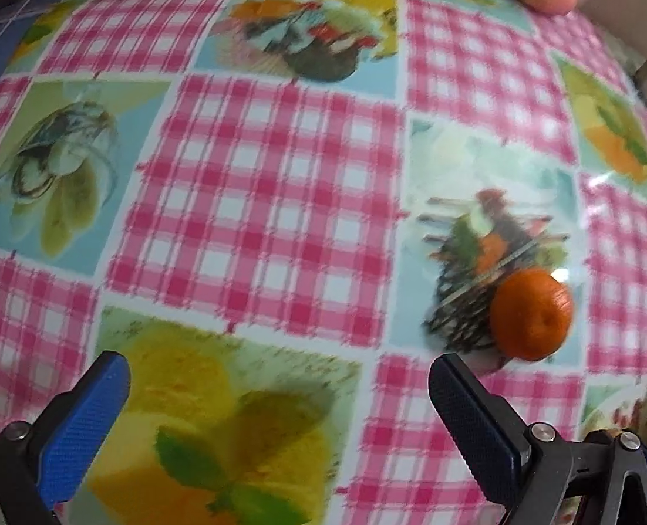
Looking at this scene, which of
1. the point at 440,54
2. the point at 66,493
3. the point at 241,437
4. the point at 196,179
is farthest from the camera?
the point at 440,54

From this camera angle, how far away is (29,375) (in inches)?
4.77

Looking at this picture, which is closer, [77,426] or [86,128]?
[77,426]

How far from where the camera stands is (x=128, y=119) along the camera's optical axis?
159 mm

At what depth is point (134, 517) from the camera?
11.2 cm

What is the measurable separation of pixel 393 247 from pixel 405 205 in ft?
0.07

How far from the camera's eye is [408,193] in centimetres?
16.5

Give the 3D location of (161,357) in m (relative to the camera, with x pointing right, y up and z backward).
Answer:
(-0.065, -0.040, -0.134)

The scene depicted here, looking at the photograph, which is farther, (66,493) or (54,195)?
(54,195)

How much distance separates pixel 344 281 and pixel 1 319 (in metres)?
0.17

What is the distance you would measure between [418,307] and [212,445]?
0.10 m

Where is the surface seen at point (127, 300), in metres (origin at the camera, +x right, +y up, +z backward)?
(-0.083, -0.017, -0.137)

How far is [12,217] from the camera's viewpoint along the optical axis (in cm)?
13.8

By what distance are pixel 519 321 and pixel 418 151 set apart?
0.09 metres

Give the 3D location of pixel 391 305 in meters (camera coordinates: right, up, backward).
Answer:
(0.029, -0.018, -0.150)

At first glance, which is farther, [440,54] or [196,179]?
[440,54]

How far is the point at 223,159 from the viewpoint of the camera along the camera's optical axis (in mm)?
159

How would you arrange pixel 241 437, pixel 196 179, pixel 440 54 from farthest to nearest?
pixel 440 54 > pixel 196 179 > pixel 241 437

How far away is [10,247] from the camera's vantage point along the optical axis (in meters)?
0.13

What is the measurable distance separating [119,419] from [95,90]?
7.09 inches

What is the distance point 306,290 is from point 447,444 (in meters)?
0.09

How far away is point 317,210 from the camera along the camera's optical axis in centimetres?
15.7

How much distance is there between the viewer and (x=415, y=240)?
15.9cm
